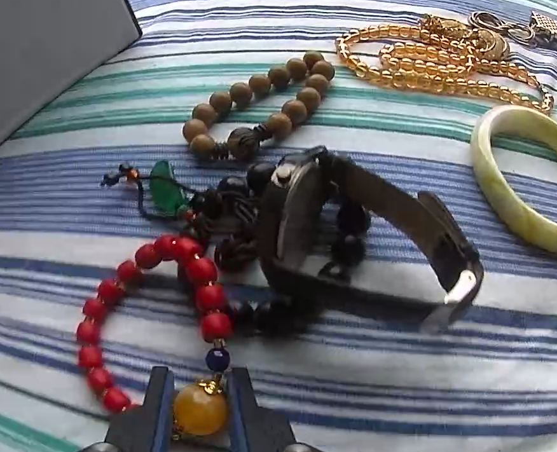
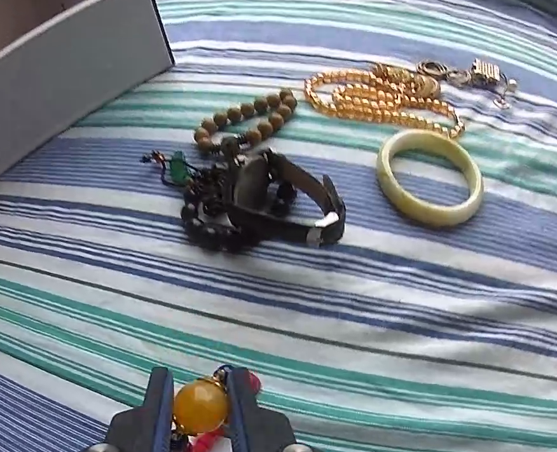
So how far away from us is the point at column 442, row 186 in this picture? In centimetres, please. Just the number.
25.2
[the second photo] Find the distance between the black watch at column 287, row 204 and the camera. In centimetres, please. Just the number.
24.2
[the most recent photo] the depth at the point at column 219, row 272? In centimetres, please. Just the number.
22.1
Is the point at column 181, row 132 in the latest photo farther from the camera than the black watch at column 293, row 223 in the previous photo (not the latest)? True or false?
True
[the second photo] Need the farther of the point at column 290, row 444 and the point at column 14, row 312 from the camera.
point at column 14, row 312
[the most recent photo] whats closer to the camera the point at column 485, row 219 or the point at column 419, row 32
point at column 485, row 219
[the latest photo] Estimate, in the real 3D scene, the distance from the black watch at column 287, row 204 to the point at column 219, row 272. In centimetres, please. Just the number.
6.0
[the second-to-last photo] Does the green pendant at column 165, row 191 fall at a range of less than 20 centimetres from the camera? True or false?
True
